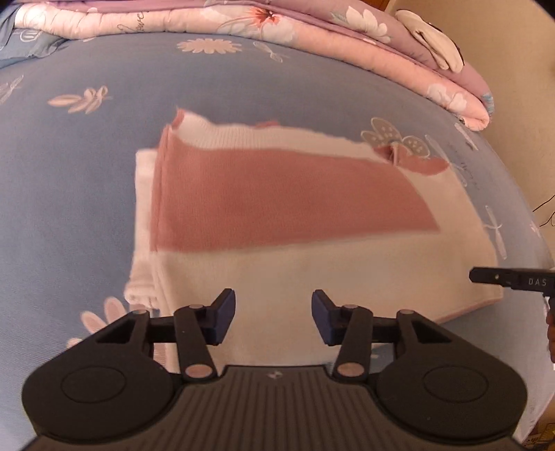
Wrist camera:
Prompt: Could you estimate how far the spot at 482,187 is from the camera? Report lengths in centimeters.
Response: ~45.4 cm

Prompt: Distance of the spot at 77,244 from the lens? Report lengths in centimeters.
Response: ~18.3 cm

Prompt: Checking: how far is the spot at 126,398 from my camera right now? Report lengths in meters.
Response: ~0.046 m

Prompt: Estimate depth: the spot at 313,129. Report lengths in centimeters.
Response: ~35.2 cm

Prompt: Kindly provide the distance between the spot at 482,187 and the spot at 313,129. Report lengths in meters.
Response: ~0.442 m

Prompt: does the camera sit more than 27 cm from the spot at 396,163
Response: Yes

